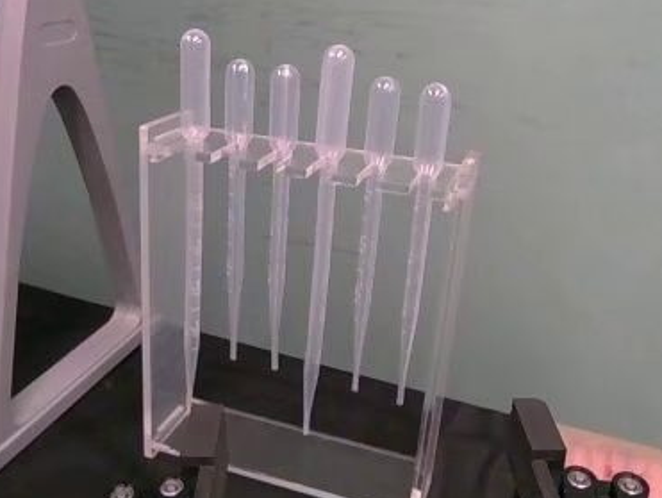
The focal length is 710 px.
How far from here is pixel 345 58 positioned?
30.3cm

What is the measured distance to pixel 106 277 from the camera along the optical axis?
3.127 ft

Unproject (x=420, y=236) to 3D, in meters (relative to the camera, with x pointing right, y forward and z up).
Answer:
(0.042, 0.331, 0.006)

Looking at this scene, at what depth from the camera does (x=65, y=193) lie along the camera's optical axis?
0.92m

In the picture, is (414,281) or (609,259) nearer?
(414,281)

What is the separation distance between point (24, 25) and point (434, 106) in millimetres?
201

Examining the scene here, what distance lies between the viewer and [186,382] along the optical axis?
0.40 meters

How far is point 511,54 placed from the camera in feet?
2.16

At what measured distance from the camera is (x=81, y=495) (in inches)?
14.60

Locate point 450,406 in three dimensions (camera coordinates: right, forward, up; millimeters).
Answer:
(78, 470, -102)

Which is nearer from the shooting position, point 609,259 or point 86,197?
point 609,259

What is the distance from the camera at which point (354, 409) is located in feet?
1.49

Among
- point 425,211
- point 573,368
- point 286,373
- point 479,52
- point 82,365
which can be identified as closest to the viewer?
point 425,211

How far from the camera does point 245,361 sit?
0.49 metres

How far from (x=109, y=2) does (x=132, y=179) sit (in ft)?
0.70

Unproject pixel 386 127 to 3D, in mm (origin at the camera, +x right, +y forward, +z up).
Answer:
(25, 315, 55)

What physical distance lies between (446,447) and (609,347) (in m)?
0.38

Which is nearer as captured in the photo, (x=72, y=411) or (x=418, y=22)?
(x=72, y=411)

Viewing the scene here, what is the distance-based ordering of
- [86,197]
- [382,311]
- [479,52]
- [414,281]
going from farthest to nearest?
[86,197] → [382,311] → [479,52] → [414,281]

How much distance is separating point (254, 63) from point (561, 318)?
0.42 metres

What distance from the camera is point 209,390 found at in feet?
1.51

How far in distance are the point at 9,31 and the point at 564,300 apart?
0.59 meters

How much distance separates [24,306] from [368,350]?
1.366 feet
